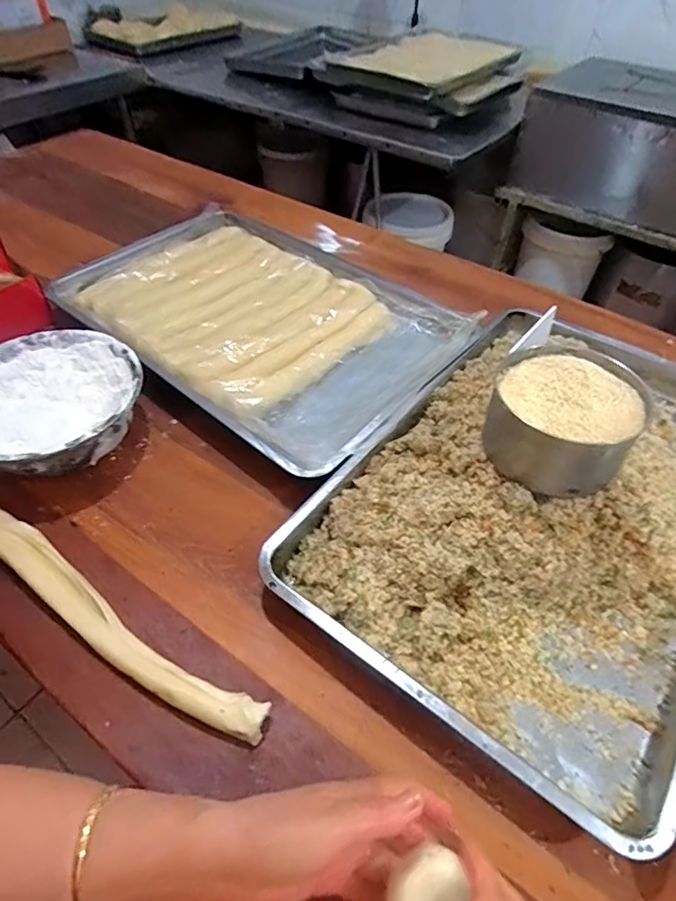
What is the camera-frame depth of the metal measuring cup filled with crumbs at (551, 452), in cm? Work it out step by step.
Edge pixels: (484, 421), (649, 421)
Real size across the view: about 16.3 cm
Apparent size = 649 - 484 = 165 px
Focal length: about 520 px
Distance = focal length * real size / apparent size = 520 * 16.3 / 165 = 51.4 cm
